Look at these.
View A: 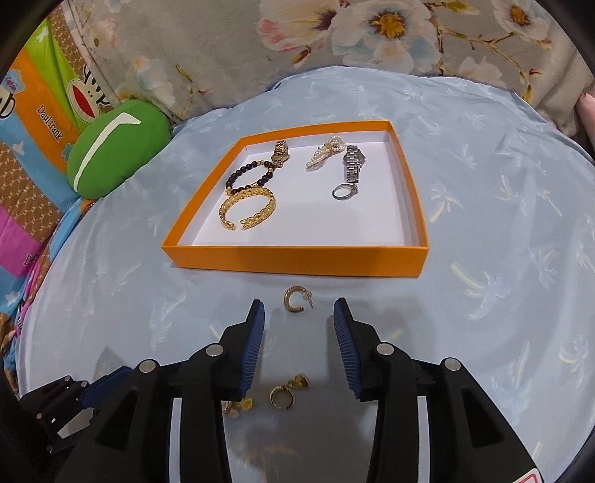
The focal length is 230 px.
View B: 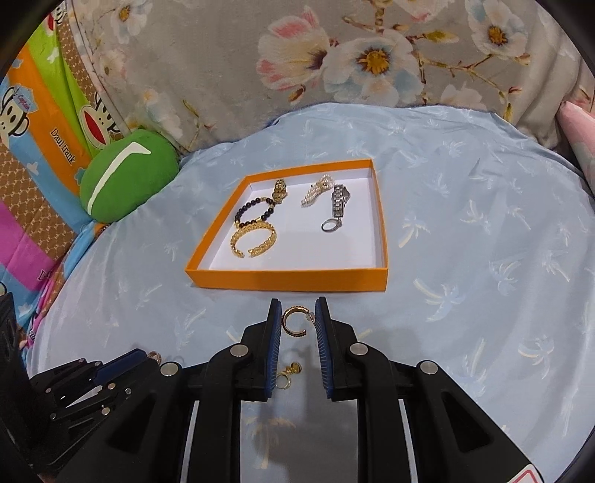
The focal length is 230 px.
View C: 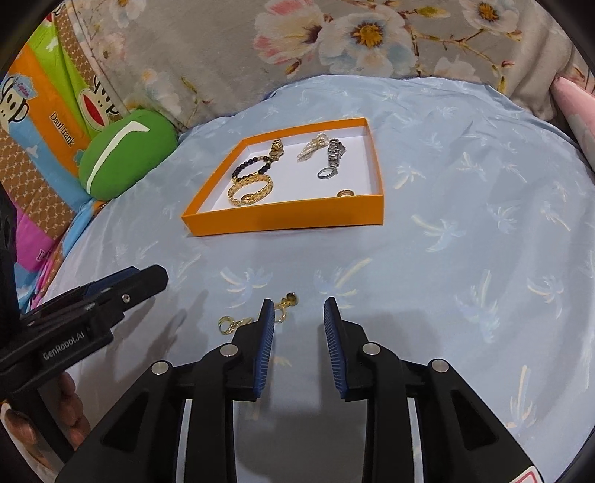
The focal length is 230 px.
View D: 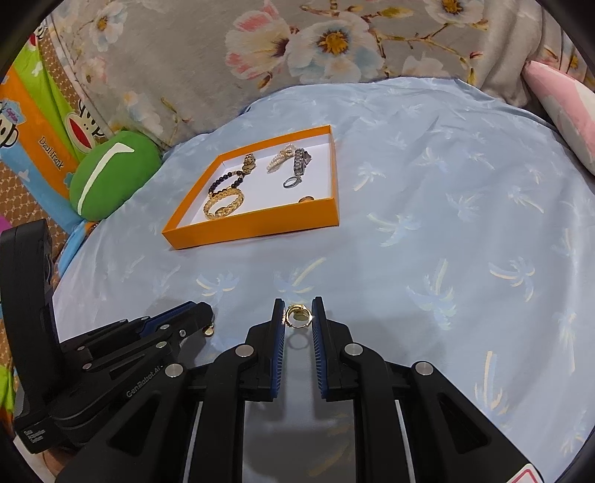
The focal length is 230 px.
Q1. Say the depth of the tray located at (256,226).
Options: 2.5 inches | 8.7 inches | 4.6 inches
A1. 8.7 inches

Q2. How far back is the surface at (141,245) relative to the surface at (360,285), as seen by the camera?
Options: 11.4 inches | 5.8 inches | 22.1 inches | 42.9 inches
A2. 5.8 inches

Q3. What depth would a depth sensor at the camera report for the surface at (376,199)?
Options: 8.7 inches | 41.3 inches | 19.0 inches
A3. 8.7 inches

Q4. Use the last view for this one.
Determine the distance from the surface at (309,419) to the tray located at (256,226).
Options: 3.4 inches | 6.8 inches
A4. 6.8 inches

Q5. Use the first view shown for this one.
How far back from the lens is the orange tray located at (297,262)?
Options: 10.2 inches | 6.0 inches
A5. 6.0 inches

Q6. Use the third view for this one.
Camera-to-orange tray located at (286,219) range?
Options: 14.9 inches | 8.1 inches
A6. 8.1 inches

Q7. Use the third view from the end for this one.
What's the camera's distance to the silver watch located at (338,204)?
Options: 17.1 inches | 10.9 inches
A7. 10.9 inches

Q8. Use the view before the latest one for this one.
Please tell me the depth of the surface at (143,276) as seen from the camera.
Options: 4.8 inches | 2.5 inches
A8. 4.8 inches

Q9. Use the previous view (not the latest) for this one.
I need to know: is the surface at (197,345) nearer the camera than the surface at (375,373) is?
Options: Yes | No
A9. No

